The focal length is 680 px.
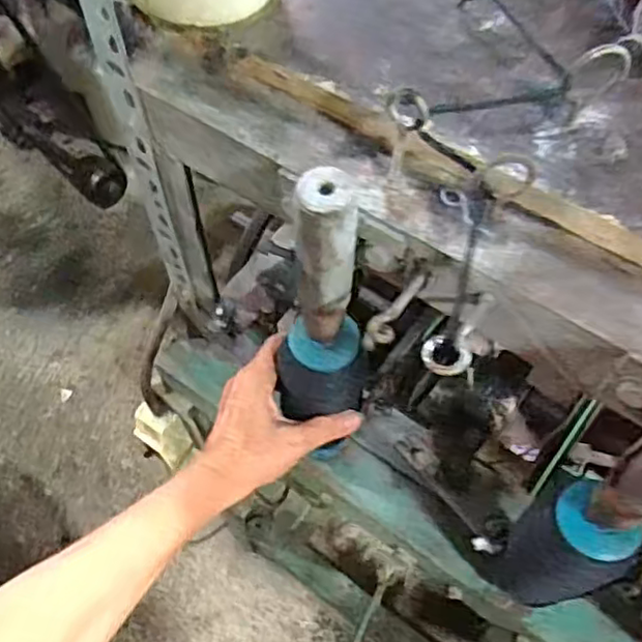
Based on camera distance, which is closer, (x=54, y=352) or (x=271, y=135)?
(x=271, y=135)

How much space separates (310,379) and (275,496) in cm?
80.9

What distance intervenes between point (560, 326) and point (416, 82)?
0.162 metres

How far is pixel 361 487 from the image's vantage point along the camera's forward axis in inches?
23.74

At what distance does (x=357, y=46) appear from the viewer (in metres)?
0.413

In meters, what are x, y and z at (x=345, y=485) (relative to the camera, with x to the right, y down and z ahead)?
(0.021, 0.147, 0.604)

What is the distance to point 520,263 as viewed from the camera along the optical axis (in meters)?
0.345

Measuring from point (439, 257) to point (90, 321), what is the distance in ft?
4.469

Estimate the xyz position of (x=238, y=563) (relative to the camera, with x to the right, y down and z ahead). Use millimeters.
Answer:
(-158, 465, 1270)

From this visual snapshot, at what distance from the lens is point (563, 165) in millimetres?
360

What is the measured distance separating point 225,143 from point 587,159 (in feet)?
0.651

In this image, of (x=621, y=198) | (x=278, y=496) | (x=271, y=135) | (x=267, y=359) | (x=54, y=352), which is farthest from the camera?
(x=54, y=352)

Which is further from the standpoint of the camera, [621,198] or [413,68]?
[413,68]

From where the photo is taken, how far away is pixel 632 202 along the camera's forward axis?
0.345 m

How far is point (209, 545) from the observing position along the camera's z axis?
1.273m

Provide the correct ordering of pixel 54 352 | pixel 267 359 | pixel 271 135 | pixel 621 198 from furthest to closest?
pixel 54 352 → pixel 267 359 → pixel 271 135 → pixel 621 198

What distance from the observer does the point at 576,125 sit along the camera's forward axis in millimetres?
376

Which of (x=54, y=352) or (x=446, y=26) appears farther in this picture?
(x=54, y=352)

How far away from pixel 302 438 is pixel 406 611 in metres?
0.962

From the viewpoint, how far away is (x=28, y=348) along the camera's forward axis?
1557 millimetres

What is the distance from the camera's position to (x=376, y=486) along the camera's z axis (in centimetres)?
60.2

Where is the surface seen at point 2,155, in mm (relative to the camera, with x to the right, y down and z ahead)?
(-884, -456, 1858)

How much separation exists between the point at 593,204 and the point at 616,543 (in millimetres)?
190
